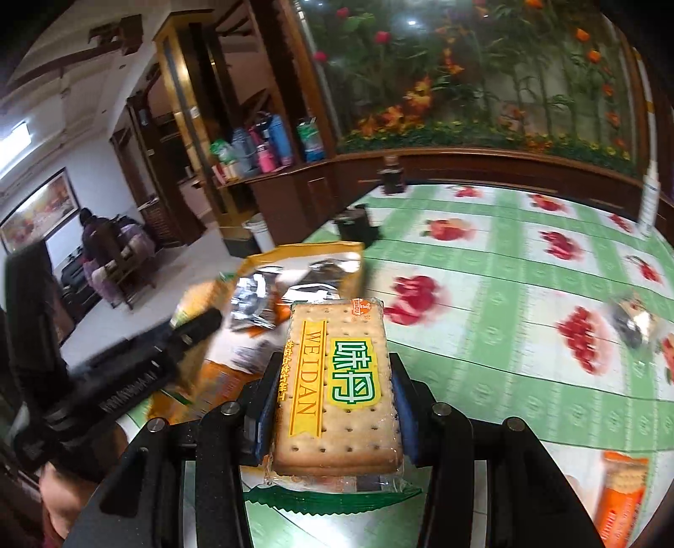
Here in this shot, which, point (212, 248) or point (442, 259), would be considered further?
point (212, 248)

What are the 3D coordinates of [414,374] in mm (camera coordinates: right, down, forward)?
(74, 75, 218)

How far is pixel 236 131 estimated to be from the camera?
1427 millimetres

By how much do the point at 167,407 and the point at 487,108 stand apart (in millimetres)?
1459

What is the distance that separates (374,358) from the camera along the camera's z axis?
0.347 ft

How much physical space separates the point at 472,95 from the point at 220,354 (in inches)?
53.74

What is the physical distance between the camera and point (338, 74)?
1047 millimetres

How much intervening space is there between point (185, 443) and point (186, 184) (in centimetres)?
443.6

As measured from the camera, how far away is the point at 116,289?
2196mm

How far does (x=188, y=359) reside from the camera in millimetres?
155

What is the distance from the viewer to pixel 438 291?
0.293 m

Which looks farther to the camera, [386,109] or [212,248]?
[212,248]

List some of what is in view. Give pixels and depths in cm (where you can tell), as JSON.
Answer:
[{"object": "orange pack", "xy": [619, 502]}, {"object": "small wrapped snack", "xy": [632, 321]}, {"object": "white bottle", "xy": [649, 202]}, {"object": "table", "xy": [506, 261], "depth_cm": 29.9}, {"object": "tray", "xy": [356, 275], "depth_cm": 28.9}]

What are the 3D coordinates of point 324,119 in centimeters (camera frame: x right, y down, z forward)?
(-4.7, -96.1, 122.6)

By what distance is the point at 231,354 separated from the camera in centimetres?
28.3

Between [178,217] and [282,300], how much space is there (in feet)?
12.081

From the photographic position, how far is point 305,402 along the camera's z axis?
0.090 metres

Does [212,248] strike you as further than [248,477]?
Yes
